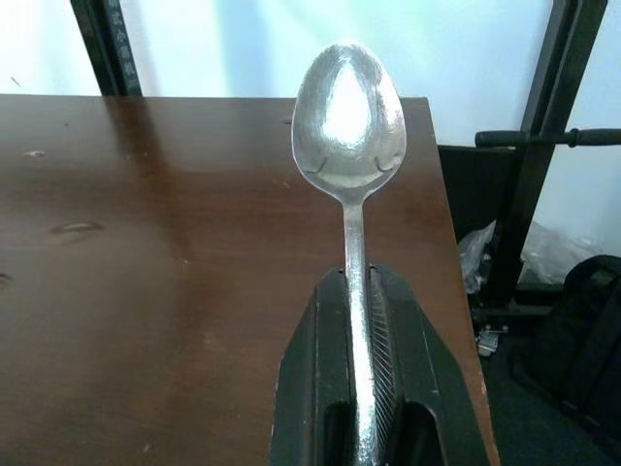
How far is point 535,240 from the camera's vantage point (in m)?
0.80

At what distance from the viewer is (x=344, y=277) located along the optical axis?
10.1cm

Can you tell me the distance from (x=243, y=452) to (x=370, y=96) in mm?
155

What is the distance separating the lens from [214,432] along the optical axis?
0.18 m

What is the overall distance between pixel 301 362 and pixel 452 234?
10.07 inches

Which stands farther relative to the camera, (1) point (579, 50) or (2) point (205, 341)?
(1) point (579, 50)

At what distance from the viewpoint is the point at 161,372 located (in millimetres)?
208

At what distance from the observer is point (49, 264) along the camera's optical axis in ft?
0.96

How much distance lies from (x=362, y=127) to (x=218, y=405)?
147mm

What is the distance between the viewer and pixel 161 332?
9.12 inches

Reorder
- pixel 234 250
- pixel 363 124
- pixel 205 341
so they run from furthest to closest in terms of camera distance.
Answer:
pixel 234 250 → pixel 205 341 → pixel 363 124

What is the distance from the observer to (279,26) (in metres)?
0.70

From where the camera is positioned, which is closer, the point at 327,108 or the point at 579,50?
the point at 327,108

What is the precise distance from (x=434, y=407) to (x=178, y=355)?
0.605 feet

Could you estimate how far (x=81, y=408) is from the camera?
19.2cm

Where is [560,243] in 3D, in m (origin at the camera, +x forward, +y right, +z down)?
(0.809, 0.517, 0.030)

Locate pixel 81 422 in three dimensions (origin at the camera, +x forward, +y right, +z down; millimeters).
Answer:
(186, -109, 92)

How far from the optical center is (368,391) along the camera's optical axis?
0.07m

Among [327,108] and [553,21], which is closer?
[327,108]

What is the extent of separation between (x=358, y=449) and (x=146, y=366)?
6.88 inches

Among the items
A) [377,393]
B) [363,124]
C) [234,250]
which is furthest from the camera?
[234,250]

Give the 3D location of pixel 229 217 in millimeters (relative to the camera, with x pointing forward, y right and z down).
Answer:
(342, -71, -9)

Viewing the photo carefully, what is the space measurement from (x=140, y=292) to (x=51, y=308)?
2.15 inches
